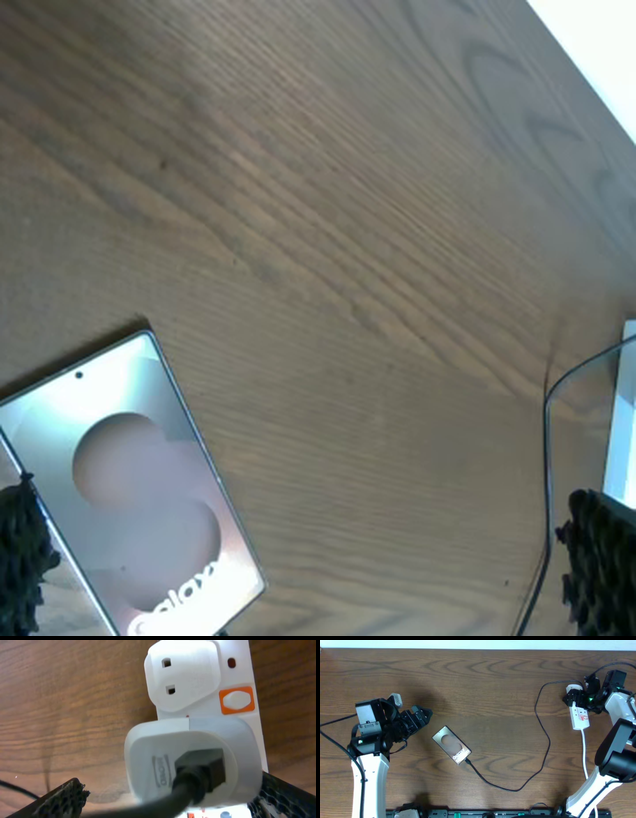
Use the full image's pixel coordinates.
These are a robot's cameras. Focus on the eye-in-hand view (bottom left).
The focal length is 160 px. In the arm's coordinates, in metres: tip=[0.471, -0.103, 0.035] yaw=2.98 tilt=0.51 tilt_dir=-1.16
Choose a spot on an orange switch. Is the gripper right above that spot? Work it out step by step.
Orange switch: at (237, 699)
Going straight down, the gripper lands at: (155, 787)
Error right in the image ≈ 0.046 m
Error up in the image ≈ 0.054 m
Image right, in the arm's axes = (cos(yaw), sin(yaw)) = (cos(2.98), sin(2.98)) = (-0.987, 0.161)
Image up, in the arm's axes = (-sin(yaw), cos(yaw)) = (-0.161, -0.987)
Move = error right · image right + error up · image up = 0.046 · (-0.987, 0.161) + 0.054 · (-0.161, -0.987) = (-0.054, -0.046) m
New position = tip + move = (0.471, -0.103) + (-0.054, -0.046) = (0.417, -0.149) m
Length of the move = √((-0.054)² + (-0.046)²) = 0.071 m
Lined up (within 0.02 m)? 0.071 ≥ 0.02, so no
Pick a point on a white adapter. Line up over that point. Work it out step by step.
White adapter: at (159, 747)
Going straight down, the gripper lands at: (155, 787)
Error right in the image ≈ 0.006 m
Error up in the image ≈ 0.026 m
Image right, in the arm's axes = (cos(yaw), sin(yaw)) = (cos(2.98), sin(2.98)) = (-0.987, 0.161)
Image up, in the arm's axes = (-sin(yaw), cos(yaw)) = (-0.161, -0.987)
Move = error right · image right + error up · image up = 0.006 · (-0.987, 0.161) + 0.026 · (-0.161, -0.987) = (-0.010, -0.025) m
New position = tip + move = (0.471, -0.103) + (-0.010, -0.025) = (0.461, -0.128) m
Length of the move = √((-0.010)² + (-0.025)²) = 0.027 m
Lined up before moving (within 0.02 m)? 0.027 ≥ 0.02, so no
